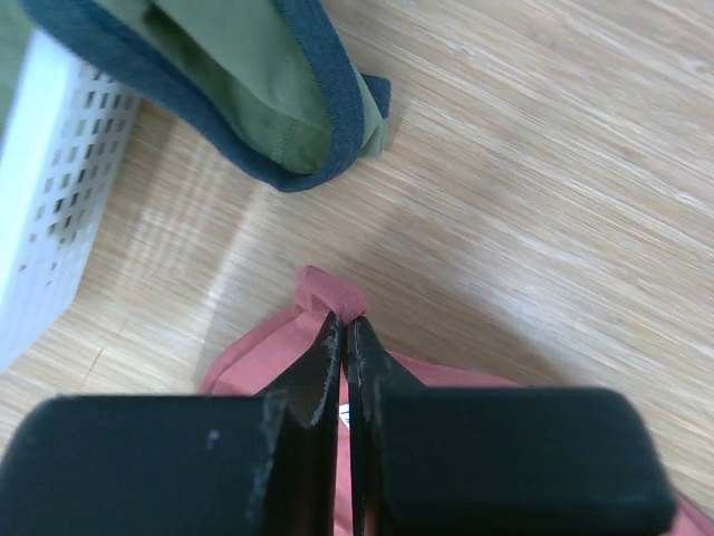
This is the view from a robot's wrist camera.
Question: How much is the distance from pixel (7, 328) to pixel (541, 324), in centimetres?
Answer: 24

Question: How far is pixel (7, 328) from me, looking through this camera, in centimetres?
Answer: 16

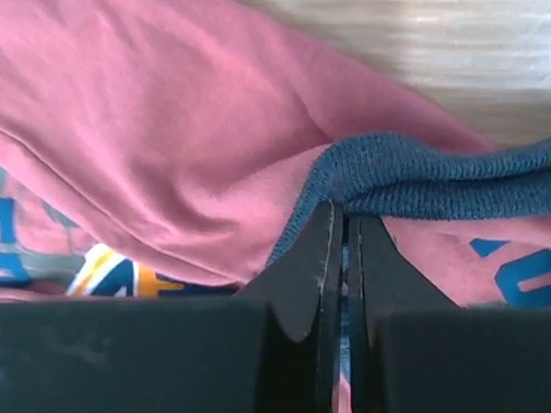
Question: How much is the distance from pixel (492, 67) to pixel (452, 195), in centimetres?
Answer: 4

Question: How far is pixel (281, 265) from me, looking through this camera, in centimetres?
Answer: 10

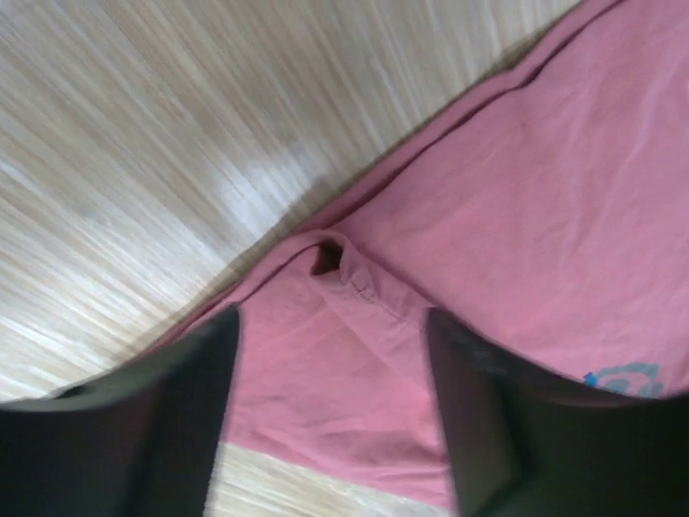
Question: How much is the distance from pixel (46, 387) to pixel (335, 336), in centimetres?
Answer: 13

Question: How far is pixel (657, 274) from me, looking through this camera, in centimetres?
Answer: 26

